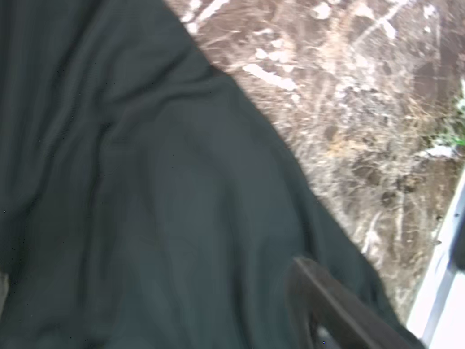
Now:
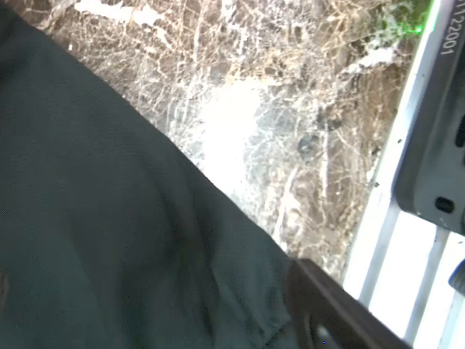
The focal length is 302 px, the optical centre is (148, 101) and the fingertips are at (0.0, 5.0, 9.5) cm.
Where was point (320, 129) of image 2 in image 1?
[398, 190]
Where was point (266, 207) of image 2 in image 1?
[355, 236]
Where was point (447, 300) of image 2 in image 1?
out of view
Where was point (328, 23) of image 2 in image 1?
[406, 119]
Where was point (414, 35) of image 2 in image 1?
out of view
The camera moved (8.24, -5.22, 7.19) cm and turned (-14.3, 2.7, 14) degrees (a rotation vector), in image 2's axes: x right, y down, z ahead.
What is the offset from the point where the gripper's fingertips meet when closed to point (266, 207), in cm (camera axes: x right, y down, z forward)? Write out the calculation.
In image 1: (355, 236)
Lens distortion: small
Without the rotation = (355, 236) rotated by (14.3, -2.7, -14) degrees = (340, 105)
Shift in y = 105 - 207 = -102 px
Pixels from centre = 105 - 101 = 4 px
Depth = (focal length * move down - pixels from centre * move ahead) / shift = (302 * (-5.22) - 4 * 7.19) / (-102) = (-1576.44 - 28.76) / (-102) = -1605.2 / (-102) = 15.7 cm
Right of the camera ~ 6.2 cm
Down from the camera ~ 5.2 cm
From the fingertips = (right, down, depth) - fingertips = (6.2, 5.2, 15.7) - (0.0, 5.0, 9.5) = (6.2, 0.2, 6.2) cm
Between the fingers? no
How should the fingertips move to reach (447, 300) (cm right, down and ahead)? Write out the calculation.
In image 1: out of view, so can't triangulate
Depth ~ 15.6 cm
Right of the camera ~ 15.6 cm
Down from the camera ~ 9.7 cm
From the fingertips = (right, down, depth) - fingertips = (15.6, 9.7, 15.6) - (0.0, 5.0, 9.5) = (15.6, 4.7, 6.1) cm
Between the fingers? no
